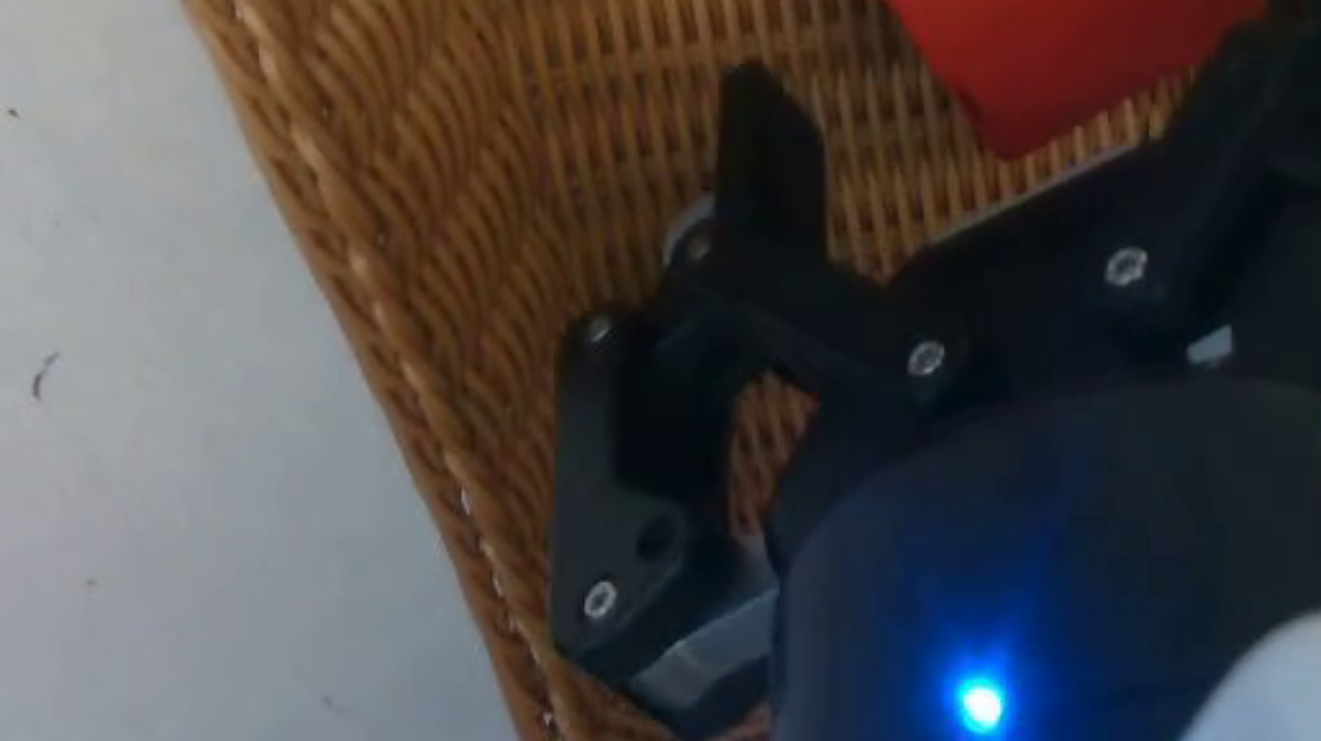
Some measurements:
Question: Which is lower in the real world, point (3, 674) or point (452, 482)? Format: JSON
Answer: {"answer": "point (3, 674)"}

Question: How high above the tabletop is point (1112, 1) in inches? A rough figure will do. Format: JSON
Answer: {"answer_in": 3}

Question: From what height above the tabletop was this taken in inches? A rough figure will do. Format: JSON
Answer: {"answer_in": 11}

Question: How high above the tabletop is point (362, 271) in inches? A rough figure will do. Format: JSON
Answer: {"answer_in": 3}

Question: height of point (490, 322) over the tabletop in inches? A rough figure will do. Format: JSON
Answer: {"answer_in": 2}

